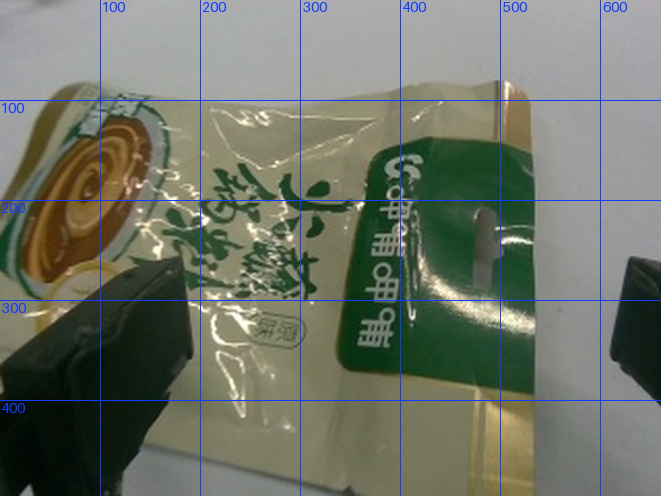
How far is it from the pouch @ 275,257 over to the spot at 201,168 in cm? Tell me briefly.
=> About 4.2cm.
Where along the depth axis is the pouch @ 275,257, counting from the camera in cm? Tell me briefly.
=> I'd say 13.9cm.
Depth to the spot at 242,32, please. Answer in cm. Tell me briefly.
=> It's 21.5cm away.
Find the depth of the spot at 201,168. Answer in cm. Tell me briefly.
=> The spot at 201,168 sits about 15.2cm away.
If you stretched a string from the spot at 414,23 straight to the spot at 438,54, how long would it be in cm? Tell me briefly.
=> 2.5cm or so.
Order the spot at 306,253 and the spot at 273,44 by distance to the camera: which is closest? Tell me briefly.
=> The spot at 306,253 sits closer.
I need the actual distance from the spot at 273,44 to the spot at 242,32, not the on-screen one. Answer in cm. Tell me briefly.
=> approx 1.9cm
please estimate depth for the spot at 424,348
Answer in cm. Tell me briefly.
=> Roughly 10.8cm from the viewpoint.
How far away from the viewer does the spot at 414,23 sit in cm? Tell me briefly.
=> Approximately 20.8cm.
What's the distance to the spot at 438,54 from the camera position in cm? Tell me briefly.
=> Close to 19.5cm.
